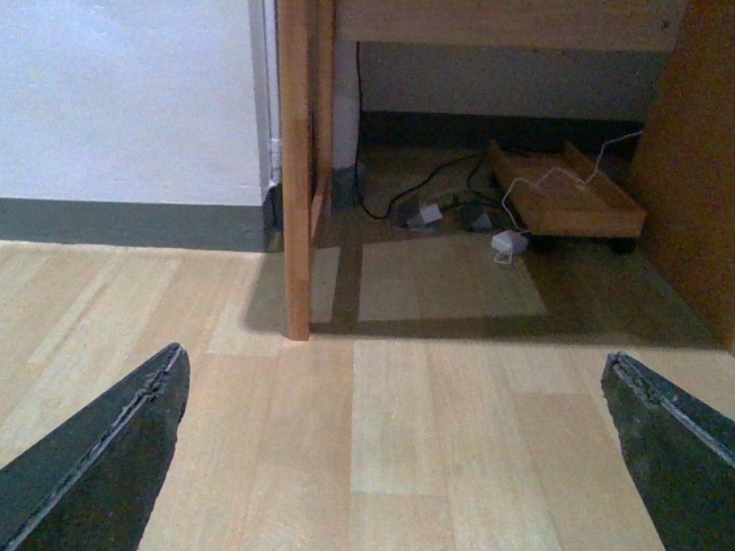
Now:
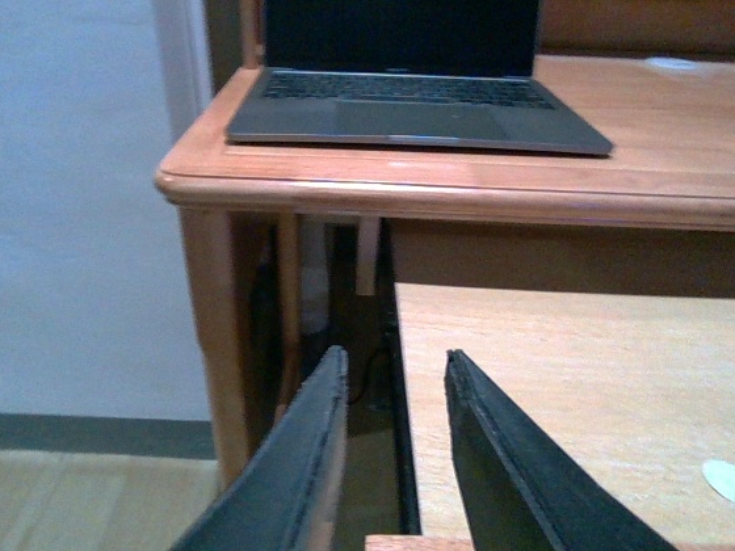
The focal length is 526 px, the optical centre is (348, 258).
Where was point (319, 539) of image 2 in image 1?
on the gripper
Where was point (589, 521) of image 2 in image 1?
on the gripper
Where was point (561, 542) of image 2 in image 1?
on the gripper
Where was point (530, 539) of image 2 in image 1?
on the gripper
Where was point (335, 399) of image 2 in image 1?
on the gripper
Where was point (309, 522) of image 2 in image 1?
on the gripper
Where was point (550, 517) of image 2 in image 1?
on the gripper
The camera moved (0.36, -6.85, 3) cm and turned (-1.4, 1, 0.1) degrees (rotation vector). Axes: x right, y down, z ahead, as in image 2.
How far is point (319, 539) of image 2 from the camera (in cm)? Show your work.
Match in image 1: it moves with the camera, so can't triangulate
Estimated depth ≈ 6.5 cm
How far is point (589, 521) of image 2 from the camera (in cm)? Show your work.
Match in image 1: it moves with the camera, so can't triangulate
Estimated depth ≈ 6.1 cm
